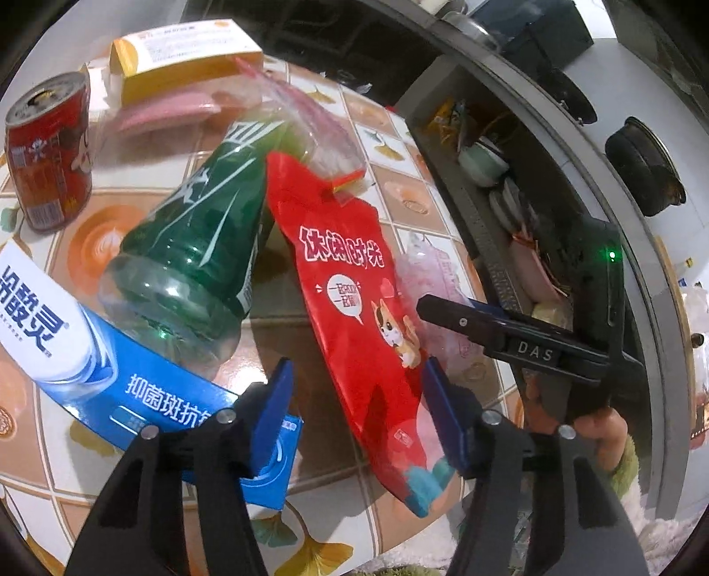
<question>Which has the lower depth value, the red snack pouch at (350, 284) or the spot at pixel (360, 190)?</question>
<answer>I'd say the red snack pouch at (350, 284).</answer>
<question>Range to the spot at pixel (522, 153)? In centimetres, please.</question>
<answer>It's 95.7 centimetres away.</answer>
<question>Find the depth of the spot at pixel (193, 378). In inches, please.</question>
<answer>I'd say 3.7 inches.</answer>
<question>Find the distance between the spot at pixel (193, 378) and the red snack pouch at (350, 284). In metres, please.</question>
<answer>Estimated: 0.097 metres.</answer>
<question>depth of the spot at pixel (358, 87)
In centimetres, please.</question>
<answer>Looks like 96.3 centimetres.</answer>
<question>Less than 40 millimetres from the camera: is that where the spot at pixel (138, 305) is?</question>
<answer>No</answer>
